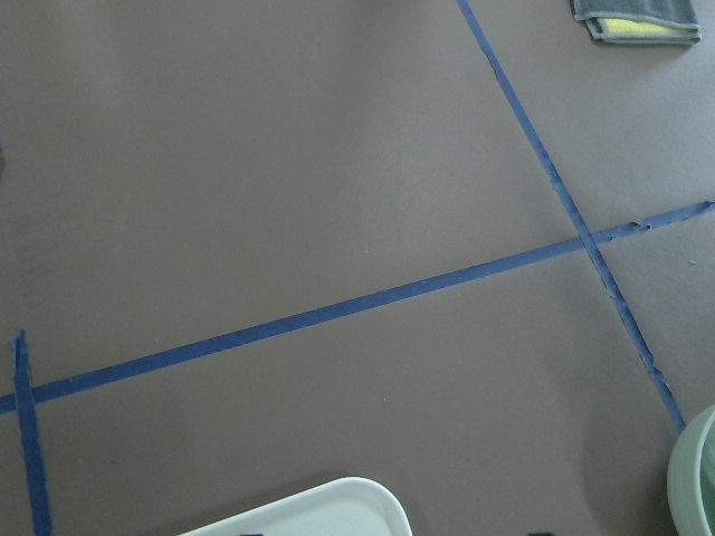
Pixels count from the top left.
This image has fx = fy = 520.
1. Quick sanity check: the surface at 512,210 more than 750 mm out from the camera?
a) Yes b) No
b)
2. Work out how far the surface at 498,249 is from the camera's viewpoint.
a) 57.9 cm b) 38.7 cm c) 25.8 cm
b)
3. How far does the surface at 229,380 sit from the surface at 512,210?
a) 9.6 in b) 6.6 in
a)
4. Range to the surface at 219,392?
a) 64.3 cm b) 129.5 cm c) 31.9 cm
c)
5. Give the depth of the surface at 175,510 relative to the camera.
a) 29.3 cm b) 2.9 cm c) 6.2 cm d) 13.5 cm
a)
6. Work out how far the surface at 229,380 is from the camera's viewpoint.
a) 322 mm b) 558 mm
a)
